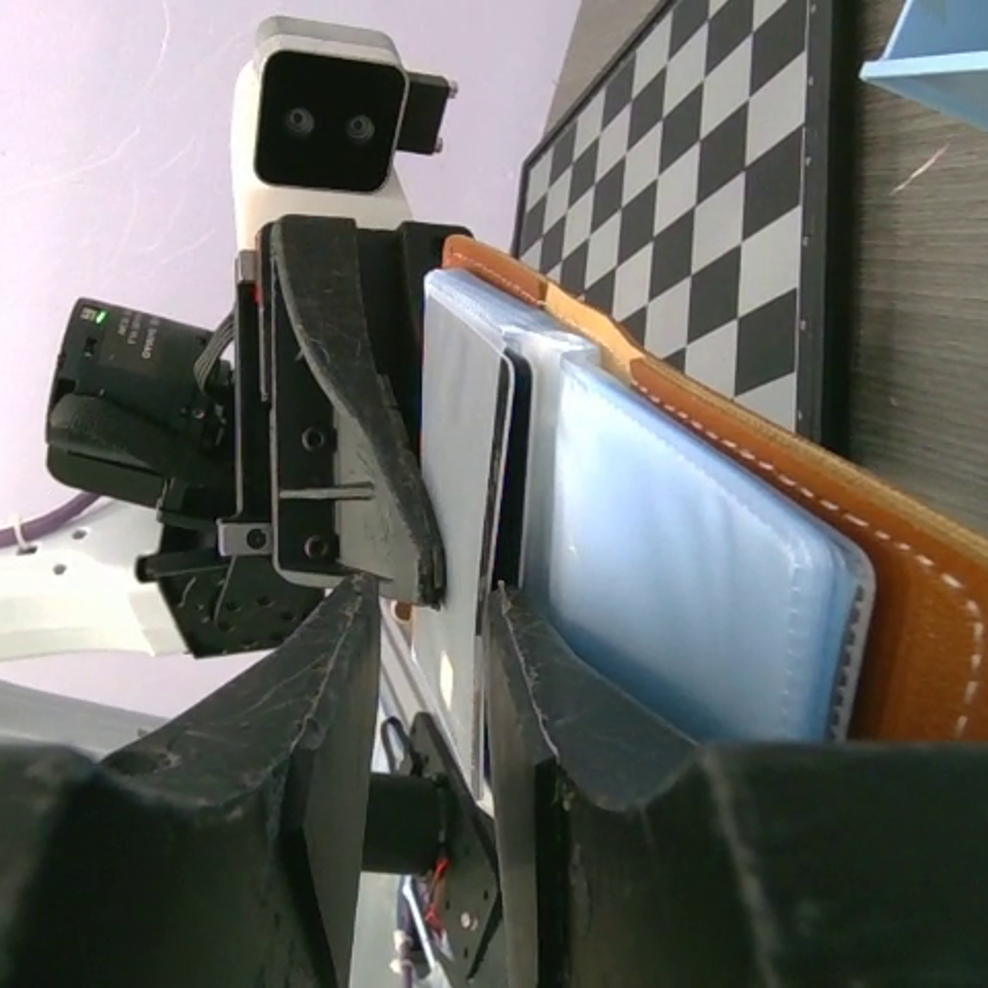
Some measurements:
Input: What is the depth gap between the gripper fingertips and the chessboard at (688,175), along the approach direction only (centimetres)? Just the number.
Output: 31.4
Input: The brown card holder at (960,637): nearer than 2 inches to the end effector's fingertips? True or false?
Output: False.
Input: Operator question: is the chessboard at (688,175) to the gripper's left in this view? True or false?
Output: False.
